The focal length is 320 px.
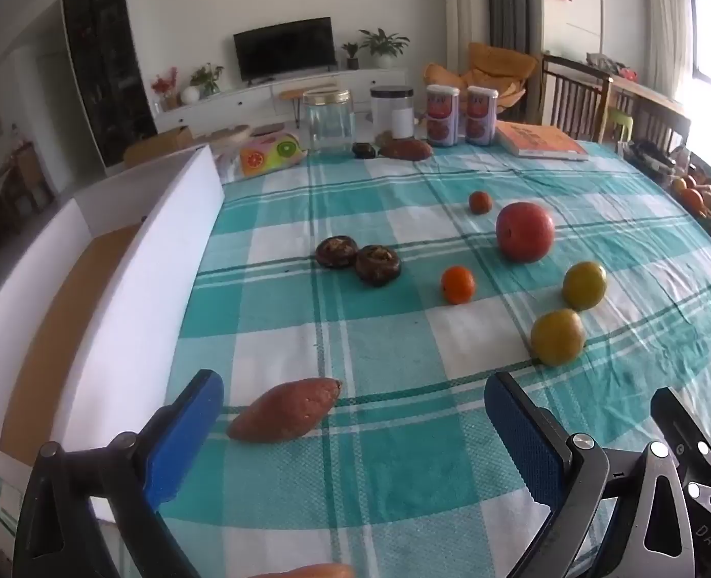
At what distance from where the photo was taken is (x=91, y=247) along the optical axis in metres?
0.420

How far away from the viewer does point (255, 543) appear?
6.06 inches

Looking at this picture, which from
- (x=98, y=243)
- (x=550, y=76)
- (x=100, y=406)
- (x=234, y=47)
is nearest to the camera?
(x=100, y=406)

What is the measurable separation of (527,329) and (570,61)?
7.602 feet

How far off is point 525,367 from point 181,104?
129.54 inches

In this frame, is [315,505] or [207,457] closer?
[315,505]

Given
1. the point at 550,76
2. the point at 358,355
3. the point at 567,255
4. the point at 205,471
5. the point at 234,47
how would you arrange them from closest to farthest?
the point at 205,471
the point at 358,355
the point at 567,255
the point at 550,76
the point at 234,47

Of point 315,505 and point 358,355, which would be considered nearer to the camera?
point 315,505

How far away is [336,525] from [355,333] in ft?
0.530

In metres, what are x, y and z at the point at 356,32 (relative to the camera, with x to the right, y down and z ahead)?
(0.019, -2.260, 2.109)

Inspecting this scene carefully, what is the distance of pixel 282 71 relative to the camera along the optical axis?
2.285 meters

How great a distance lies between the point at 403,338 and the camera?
0.269 metres

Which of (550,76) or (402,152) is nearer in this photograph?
(402,152)

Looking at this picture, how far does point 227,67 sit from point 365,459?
3.133 metres

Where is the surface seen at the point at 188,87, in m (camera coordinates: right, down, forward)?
(-1.526, -1.834, 2.155)

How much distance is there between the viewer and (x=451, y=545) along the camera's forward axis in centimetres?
14.7

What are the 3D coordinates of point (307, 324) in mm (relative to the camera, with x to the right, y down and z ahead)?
(-44, 32, 287)

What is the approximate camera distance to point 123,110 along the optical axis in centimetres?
208.9

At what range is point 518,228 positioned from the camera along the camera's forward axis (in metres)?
0.291

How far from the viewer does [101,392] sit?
0.496ft

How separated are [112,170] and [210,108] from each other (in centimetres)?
131.9

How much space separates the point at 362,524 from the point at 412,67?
315.3 centimetres

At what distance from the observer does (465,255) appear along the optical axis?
1.099 feet
